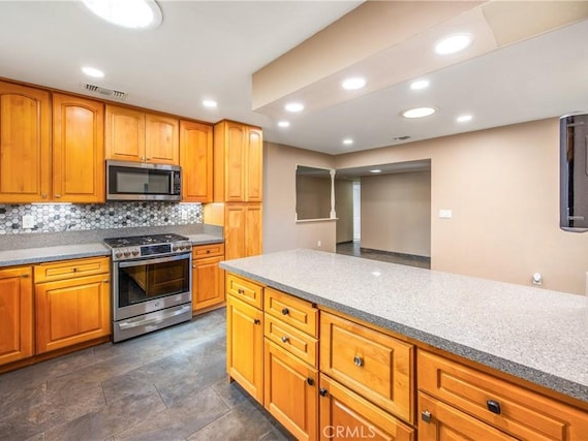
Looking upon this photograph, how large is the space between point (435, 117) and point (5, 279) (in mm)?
4398

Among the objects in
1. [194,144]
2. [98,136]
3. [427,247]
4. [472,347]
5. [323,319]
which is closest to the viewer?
[472,347]

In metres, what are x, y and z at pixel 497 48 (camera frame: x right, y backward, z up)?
(1.01, -1.42, 0.85)

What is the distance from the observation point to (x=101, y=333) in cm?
261

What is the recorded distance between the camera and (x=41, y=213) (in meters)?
2.70

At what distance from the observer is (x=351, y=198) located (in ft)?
31.0

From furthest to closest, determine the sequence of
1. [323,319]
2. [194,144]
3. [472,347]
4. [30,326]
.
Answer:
[194,144], [30,326], [323,319], [472,347]

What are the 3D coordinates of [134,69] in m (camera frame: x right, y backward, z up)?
(-1.26, -2.20, 1.19)

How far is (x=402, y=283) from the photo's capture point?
1.49 meters

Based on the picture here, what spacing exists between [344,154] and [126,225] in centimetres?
421

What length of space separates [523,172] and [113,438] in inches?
192

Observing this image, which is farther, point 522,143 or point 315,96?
point 522,143

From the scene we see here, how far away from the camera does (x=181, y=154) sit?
3.38m

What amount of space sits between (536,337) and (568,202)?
2.04 ft

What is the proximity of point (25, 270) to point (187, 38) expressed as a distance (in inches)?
85.8

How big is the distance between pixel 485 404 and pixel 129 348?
9.16 ft

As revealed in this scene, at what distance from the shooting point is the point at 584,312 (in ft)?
3.59

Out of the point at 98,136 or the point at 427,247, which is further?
the point at 427,247

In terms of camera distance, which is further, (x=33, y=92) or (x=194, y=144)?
(x=194, y=144)

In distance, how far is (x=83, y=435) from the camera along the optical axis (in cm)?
160

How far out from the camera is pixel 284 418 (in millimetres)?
1547

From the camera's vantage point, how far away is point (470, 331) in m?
0.95

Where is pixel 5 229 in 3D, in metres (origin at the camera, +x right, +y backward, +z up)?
(-2.65, -2.52, -0.09)
